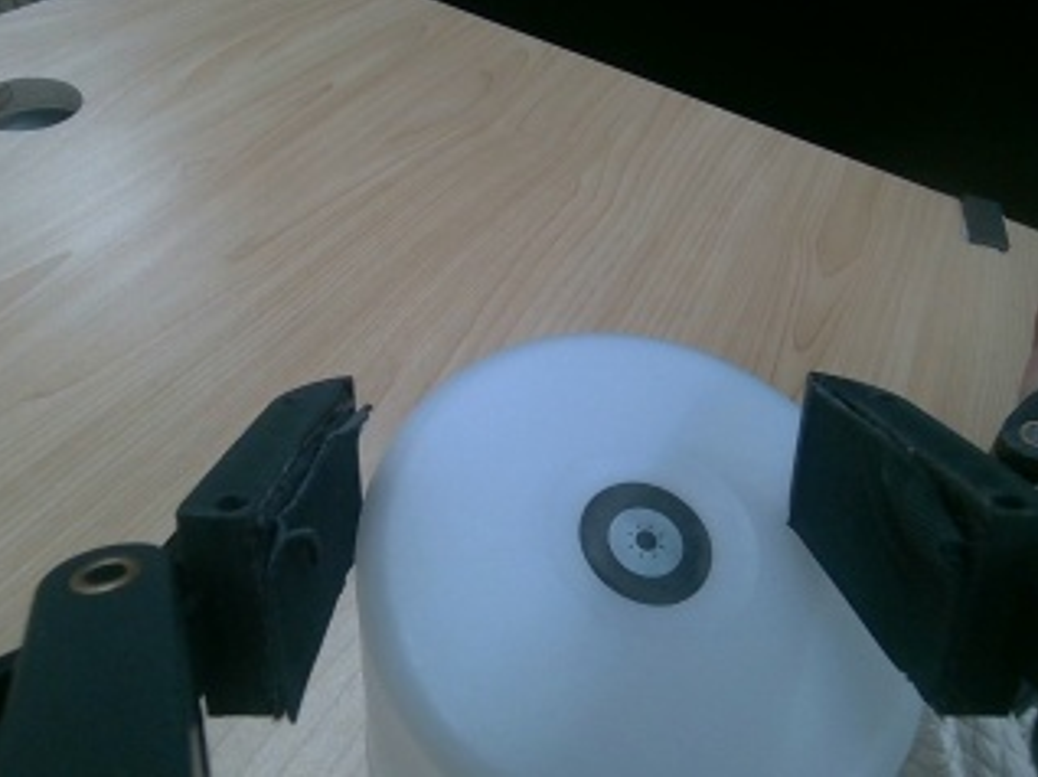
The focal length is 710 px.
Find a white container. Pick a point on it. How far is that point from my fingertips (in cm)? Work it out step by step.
Where the fingertips would meet: pixel (563, 432), depth ≈ 11.4 cm
White container: pixel (654, 654), depth ≈ 7.8 cm
Forward = object depth - fingertip depth = 7.8 - 11.4 = -3.6 cm
Right of the fingertips ≈ 0.7 cm
Down from the fingertips ≈ 2.2 cm
Total distance = √(forward² + right² + down²) = √((-3.6)² + 0.7² + 2.2²) = 4.3 cm
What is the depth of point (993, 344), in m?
0.327
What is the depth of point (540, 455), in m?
0.093
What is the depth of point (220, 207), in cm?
31.6
